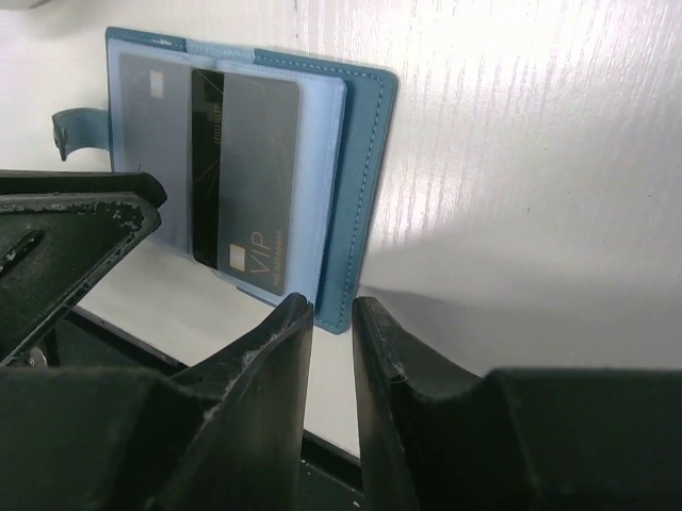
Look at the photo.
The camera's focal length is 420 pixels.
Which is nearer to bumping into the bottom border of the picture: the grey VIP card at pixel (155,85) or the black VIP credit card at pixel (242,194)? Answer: The black VIP credit card.
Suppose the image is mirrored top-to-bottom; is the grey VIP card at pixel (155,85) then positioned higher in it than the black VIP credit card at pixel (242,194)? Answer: No.
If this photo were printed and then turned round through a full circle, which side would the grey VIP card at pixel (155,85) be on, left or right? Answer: Left.
